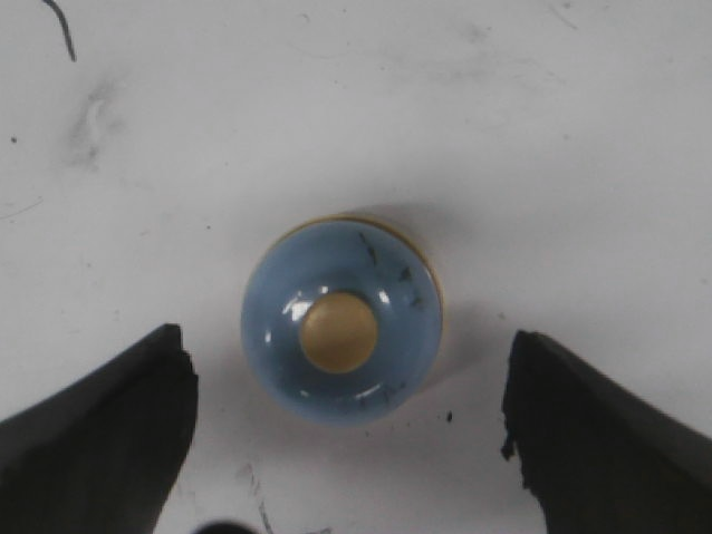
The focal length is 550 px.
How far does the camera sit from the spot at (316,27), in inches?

Approx. 7.3 in

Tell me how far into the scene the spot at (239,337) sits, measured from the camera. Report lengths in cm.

Approx. 18.4 cm

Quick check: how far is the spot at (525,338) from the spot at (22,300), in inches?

Approx. 6.5 in

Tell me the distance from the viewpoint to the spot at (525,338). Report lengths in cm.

Approx. 11.2 cm

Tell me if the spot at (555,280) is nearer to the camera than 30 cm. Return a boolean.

True

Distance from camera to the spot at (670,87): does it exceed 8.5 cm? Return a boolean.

True

